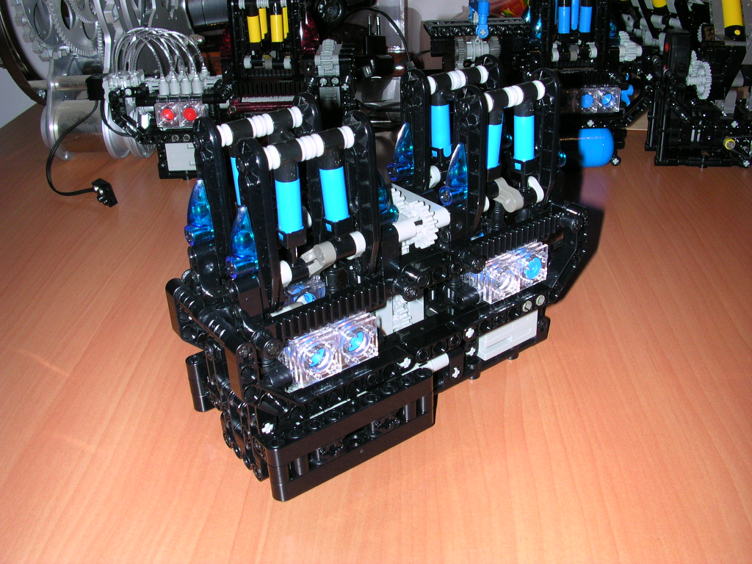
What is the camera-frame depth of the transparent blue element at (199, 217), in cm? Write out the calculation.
Edge pixels: (195, 181), (205, 242)
True size across the line of sight ≈ 2.1 cm
Apparent size = sqrt((205 - 195)^2 + (242 - 181)^2) = 62 px
Focal length ≈ 800 px
Distance from the camera = focal length * true size / apparent size = 800 * 2.1 / 62 = 27.1 cm
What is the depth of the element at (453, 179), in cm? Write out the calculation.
Edge pixels: (457, 144), (455, 203)
True size across the line of sight ≈ 2.2 cm
Apparent size = sqrt((457 - 455)^2 + (203 - 144)^2) = 59 px
Distance from the camera = focal length * true size / apparent size = 800 * 2.2 / 59 = 29.8 cm
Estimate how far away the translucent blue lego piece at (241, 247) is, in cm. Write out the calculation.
Edge pixels: (239, 206), (248, 274)
True size across the line of sight ≈ 2.2 cm
Apparent size = sqrt((248 - 239)^2 + (274 - 206)^2) = 69 px
Distance from the camera = focal length * true size / apparent size = 800 * 2.2 / 69 = 25.5 cm
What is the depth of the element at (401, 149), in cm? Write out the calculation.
Edge pixels: (403, 123), (406, 180)
True size across the line of sight ≈ 2.3 cm
Apparent size = sqrt((406 - 403)^2 + (180 - 123)^2) = 57 px
Distance from the camera = focal length * true size / apparent size = 800 * 2.3 / 57 = 32.3 cm
